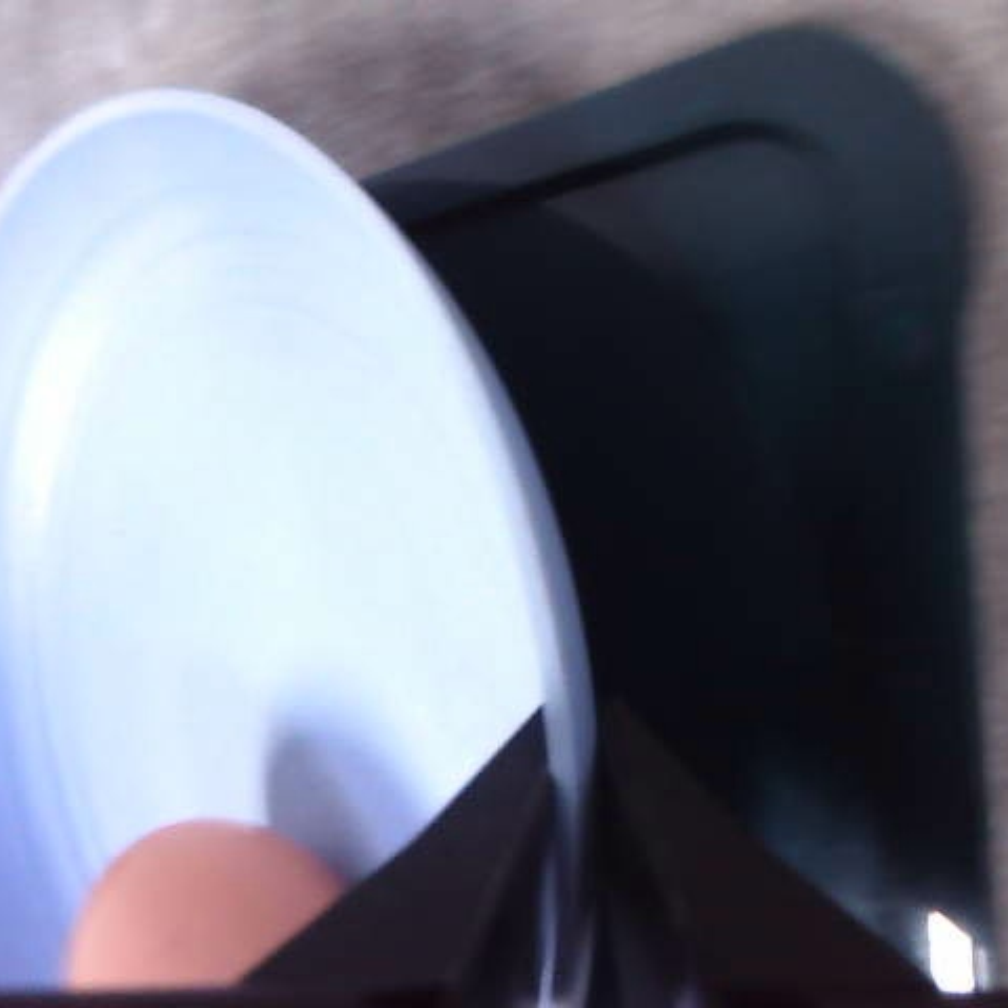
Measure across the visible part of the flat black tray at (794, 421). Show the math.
True size: about 11.0 cm
Opposite edges: (623, 84), (991, 879)
Apparent size = sqrt((991 - 623)^2 + (879 - 84)^2) = 876 px
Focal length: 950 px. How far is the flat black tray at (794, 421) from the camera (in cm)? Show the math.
Distance = focal length * true size / apparent size = 950 * 11.0 / 876 = 11.9 cm
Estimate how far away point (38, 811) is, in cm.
21.7
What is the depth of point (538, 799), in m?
0.093
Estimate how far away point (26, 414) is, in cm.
20.9
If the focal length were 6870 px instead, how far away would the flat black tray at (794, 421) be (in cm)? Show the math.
Distance = focal length * true size / apparent size = 6870 * 11.0 / 876 = 86.3 cm
